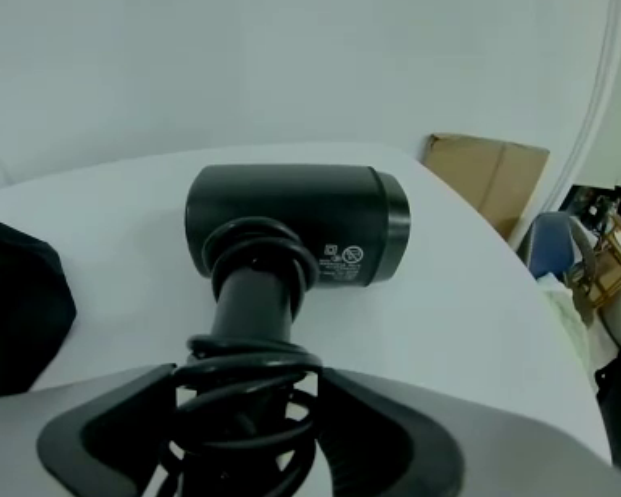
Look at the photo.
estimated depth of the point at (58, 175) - 0.303 m
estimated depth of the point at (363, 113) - 0.519 m
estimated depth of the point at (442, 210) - 0.261 m
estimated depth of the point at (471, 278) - 0.193 m
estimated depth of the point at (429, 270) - 0.196 m
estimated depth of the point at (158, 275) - 0.166 m
